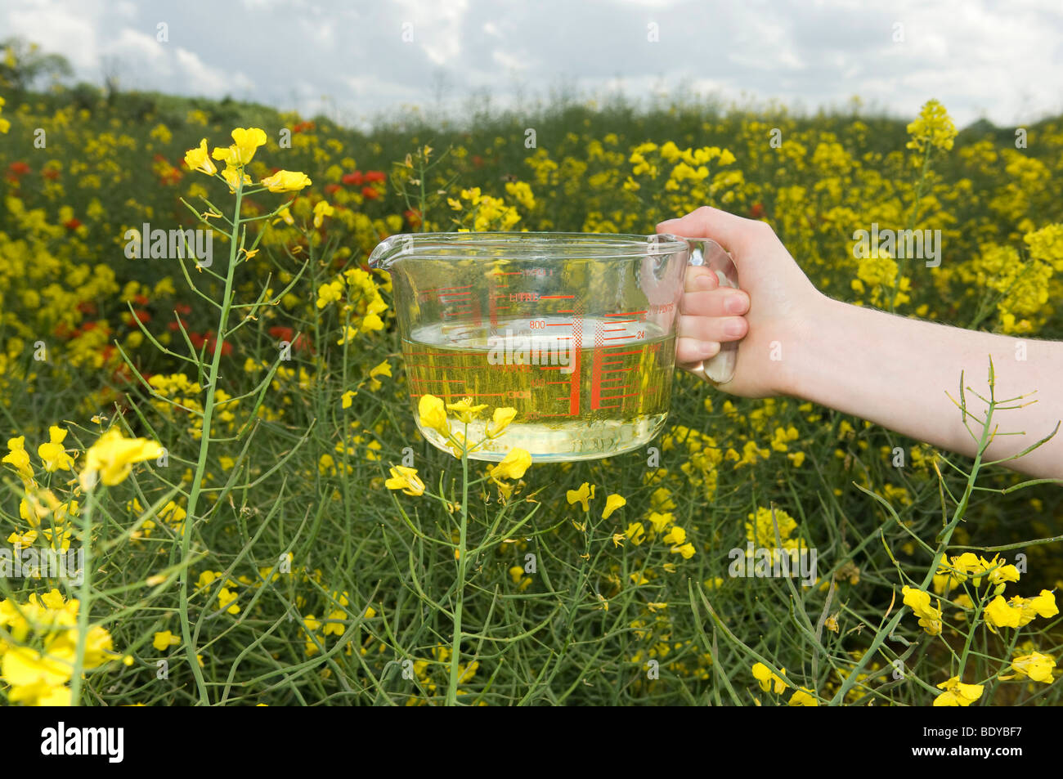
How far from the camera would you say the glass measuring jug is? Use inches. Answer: 21.6
